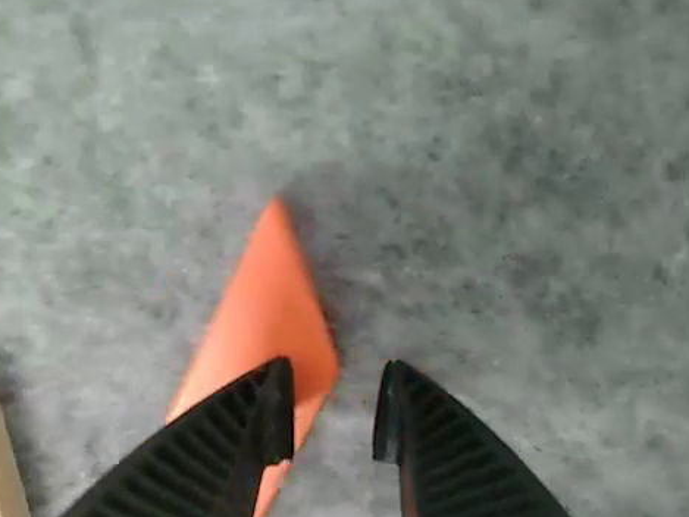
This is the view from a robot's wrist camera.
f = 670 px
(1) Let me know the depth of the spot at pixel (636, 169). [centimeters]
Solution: About 12.2 cm.
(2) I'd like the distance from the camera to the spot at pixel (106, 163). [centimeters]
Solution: About 12.8 cm.
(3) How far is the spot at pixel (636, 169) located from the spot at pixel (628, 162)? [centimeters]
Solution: About 0.2 cm.
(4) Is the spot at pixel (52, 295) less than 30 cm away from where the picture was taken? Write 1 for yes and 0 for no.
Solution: 1
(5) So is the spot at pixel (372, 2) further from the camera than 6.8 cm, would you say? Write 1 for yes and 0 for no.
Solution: 1
